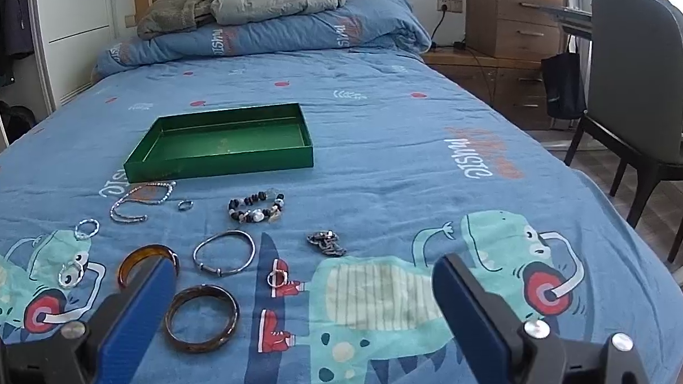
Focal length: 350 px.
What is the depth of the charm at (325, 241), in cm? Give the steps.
True span ≈ 4.2 cm
Opposite edges: (314, 232), (343, 255)
Span in the image = sqrt((343 - 314)^2 + (255 - 232)^2) = 37 px
Distance from the camera = focal length * true span / span in the image = 350 * 4.2 / 37 = 39.7 cm
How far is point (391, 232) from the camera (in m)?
0.386
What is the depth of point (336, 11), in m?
1.476
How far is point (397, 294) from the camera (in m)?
0.306
